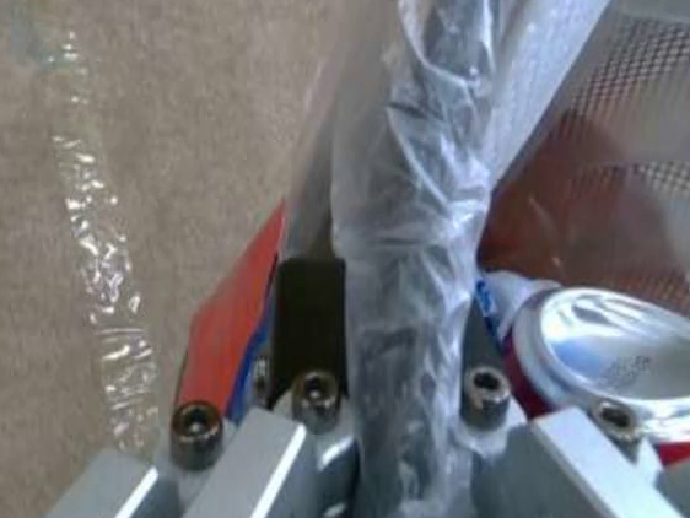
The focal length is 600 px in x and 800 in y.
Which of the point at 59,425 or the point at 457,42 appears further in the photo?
the point at 59,425

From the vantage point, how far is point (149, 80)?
1.843 feet

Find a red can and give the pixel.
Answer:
(637, 363)

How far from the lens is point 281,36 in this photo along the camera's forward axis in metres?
0.665

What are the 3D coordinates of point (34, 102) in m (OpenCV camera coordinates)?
(-0.270, -0.102, 0.501)

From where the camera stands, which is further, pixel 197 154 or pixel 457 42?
pixel 197 154

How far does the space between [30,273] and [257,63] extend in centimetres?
28.9

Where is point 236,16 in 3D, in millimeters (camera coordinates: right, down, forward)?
(-119, -198, 642)

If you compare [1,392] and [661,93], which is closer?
[661,93]

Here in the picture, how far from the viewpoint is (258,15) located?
65.9 cm

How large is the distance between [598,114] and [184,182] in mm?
390

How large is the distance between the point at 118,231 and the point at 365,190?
0.424 m

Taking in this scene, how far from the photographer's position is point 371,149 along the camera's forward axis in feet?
0.409

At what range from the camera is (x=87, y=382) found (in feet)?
1.468

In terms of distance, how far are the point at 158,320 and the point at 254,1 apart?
313 millimetres

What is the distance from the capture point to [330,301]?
11.7 centimetres

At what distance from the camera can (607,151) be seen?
0.245 metres

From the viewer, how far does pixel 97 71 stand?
54.0 centimetres
